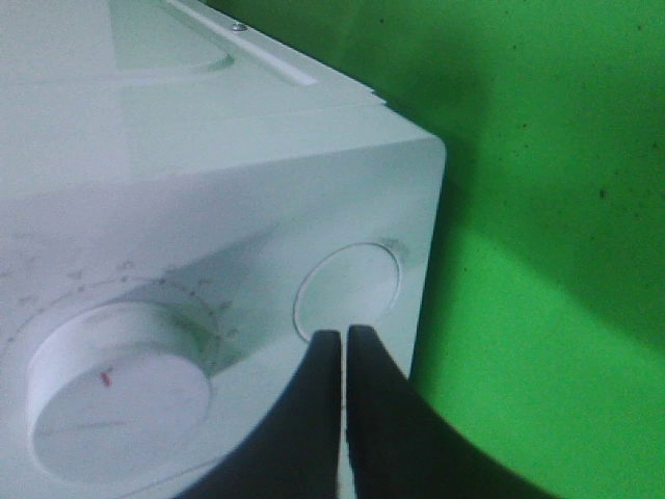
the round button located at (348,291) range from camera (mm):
141
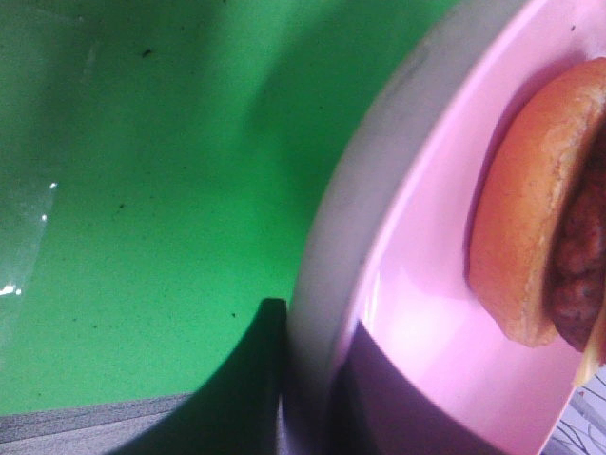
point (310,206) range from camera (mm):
204
